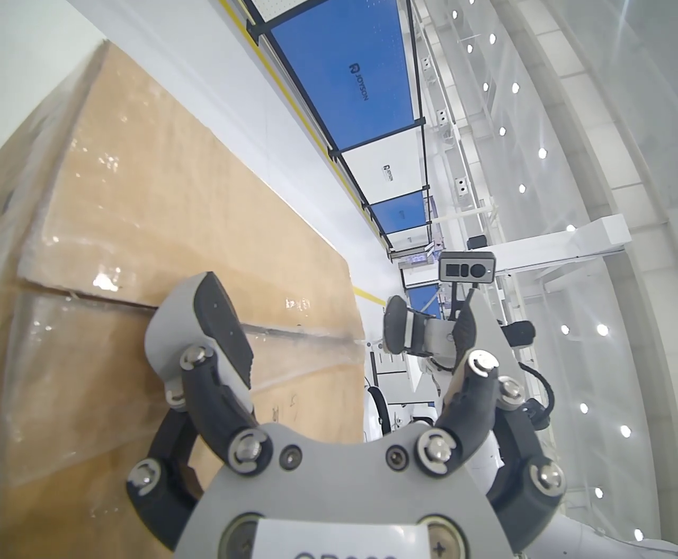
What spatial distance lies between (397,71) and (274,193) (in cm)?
248.6

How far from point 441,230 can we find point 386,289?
99.07 inches

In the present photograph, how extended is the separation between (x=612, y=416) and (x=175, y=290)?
22.221ft

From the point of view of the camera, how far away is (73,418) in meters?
0.072

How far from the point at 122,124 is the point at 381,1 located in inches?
91.10

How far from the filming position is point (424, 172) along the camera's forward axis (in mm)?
3204

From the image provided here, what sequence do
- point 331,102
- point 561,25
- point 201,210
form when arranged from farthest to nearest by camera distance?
point 561,25 → point 331,102 → point 201,210

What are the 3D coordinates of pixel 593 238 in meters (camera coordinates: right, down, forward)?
(3.893, -0.643, 3.743)

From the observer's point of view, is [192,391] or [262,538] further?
[192,391]

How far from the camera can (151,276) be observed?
0.103 metres

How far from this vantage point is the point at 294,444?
6.3cm

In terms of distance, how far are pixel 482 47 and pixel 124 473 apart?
25.804 ft

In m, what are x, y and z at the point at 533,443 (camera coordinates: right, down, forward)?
(0.053, 0.046, 0.067)

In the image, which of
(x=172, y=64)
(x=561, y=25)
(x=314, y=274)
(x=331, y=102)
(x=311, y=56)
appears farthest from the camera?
(x=561, y=25)

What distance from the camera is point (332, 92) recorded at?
2146 millimetres

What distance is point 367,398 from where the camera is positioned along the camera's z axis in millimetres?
1771

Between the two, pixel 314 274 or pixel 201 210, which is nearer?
pixel 201 210

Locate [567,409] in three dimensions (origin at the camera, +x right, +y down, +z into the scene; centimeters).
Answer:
(456.8, 269.4, 488.7)

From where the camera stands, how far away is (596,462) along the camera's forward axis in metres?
4.355

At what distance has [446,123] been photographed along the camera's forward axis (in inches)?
216.02

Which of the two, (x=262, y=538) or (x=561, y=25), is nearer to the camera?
(x=262, y=538)

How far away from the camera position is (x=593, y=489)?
4327 mm

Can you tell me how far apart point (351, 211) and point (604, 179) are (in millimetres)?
4103
